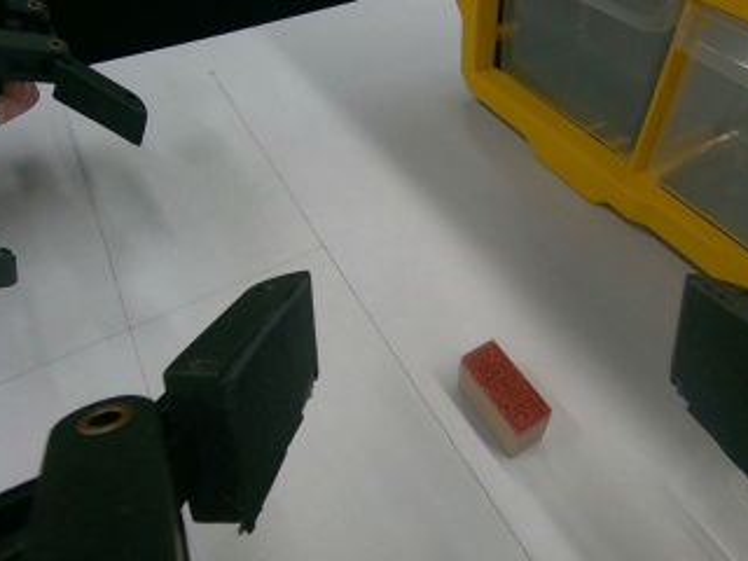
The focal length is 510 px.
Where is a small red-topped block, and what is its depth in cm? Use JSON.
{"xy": [499, 391], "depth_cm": 17.8}
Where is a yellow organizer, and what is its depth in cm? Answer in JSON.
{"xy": [742, 122], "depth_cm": 19.5}
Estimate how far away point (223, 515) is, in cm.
7.0
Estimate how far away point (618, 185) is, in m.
0.246
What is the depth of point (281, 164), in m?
0.290
